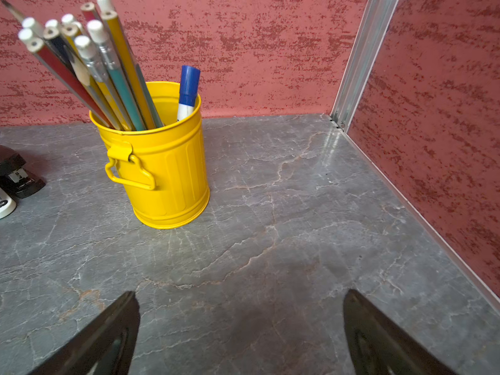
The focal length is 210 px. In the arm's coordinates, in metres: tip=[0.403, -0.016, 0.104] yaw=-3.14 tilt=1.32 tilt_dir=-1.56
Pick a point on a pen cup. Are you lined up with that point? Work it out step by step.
Pen cup: pixel (157, 158)
Where the gripper would land, going straight down: (238, 359)
Offset right in the picture ≈ -0.067 m
Offset up in the picture ≈ 0.101 m
Picture right, in the arm's axes = (cos(yaw), sin(yaw)) = (cos(-3.14), sin(-3.14)) = (-1.000, -0.002)
Picture up, in the arm's axes = (-sin(yaw), cos(yaw)) = (0.002, -1.000)
Move = offset right × picture right + offset up × picture up = -0.067 × (-1.000, -0.002) + 0.101 × (0.002, -1.000) = (0.067, -0.101) m
Goal = tip + move = (0.403, -0.016) + (0.067, -0.101) = (0.470, -0.117) m
Distance to move = √(0.067² + (-0.101)²) = 0.121 m
Lined up (within 0.02 m)? 0.121 ≥ 0.02, so no
